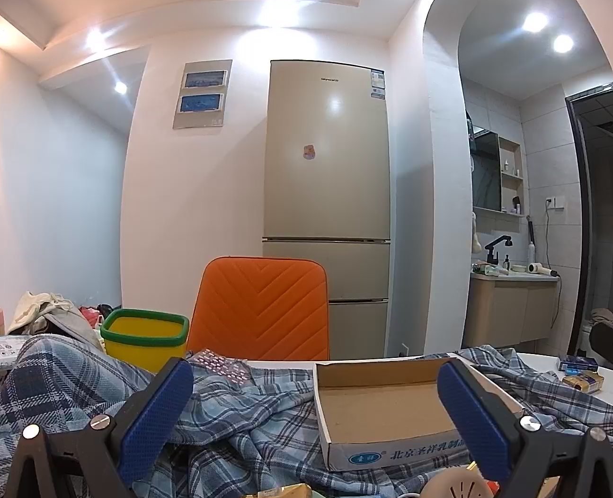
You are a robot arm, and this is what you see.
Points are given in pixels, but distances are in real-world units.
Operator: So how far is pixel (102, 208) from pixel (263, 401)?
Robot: 343.4 cm
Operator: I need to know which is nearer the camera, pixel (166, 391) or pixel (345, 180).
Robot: pixel (166, 391)
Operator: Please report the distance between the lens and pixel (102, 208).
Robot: 276.3 cm
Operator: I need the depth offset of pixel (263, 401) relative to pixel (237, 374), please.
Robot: -8.5 cm
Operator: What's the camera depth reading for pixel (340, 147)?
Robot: 113.1 cm
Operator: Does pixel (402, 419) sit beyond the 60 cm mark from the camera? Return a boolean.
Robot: false
